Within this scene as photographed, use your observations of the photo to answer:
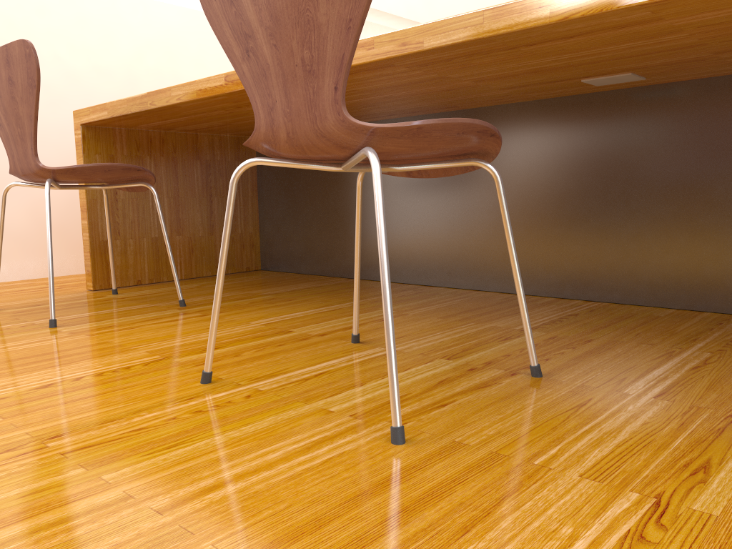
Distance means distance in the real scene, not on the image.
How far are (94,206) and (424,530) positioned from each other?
6.28ft

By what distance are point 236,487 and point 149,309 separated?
3.96 ft

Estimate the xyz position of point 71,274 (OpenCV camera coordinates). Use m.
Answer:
(-1.25, 0.00, 2.68)

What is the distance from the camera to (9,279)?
2.50 metres

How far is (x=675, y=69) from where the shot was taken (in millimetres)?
1384

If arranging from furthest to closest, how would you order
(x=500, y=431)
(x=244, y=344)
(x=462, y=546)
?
(x=244, y=344)
(x=500, y=431)
(x=462, y=546)

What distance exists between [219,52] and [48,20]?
2.68ft

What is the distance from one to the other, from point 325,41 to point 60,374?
0.75 meters

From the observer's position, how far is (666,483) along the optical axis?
65 cm

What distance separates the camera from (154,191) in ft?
5.84

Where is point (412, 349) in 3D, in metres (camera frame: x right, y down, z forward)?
(0.09, 0.15, 1.24)

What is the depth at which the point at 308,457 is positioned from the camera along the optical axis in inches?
28.9

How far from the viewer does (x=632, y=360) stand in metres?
1.12

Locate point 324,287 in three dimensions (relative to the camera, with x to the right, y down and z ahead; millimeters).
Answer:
(-139, 42, 2143)

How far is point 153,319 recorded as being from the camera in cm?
162

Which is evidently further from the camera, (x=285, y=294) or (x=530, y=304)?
(x=285, y=294)

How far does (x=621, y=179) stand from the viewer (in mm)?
1649

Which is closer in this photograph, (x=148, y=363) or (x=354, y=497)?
(x=354, y=497)

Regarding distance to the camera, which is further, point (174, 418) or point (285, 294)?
point (285, 294)

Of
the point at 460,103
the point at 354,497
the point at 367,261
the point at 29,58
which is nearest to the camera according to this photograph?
the point at 354,497

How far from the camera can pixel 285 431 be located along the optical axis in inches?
32.2

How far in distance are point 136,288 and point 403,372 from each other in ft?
4.70

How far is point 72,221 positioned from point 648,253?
223 cm
